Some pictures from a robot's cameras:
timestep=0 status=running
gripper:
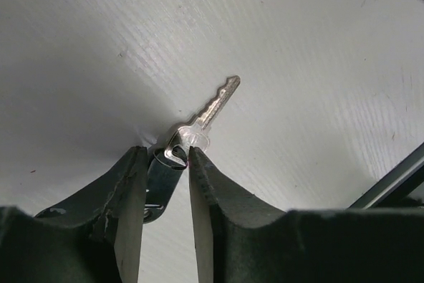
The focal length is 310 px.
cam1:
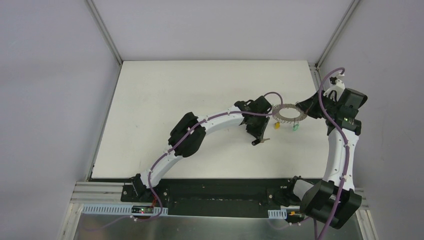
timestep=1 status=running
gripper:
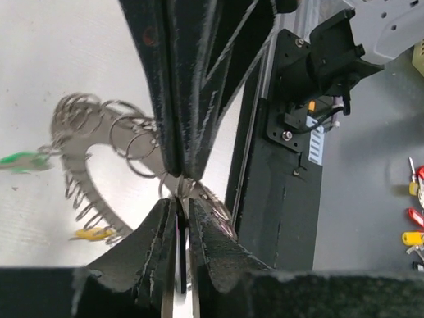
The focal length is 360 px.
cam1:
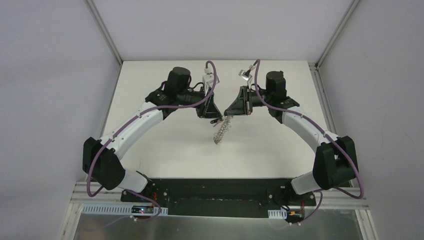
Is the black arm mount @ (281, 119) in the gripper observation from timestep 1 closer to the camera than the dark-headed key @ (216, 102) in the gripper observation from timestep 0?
No
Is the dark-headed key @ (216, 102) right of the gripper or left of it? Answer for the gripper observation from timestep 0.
Right
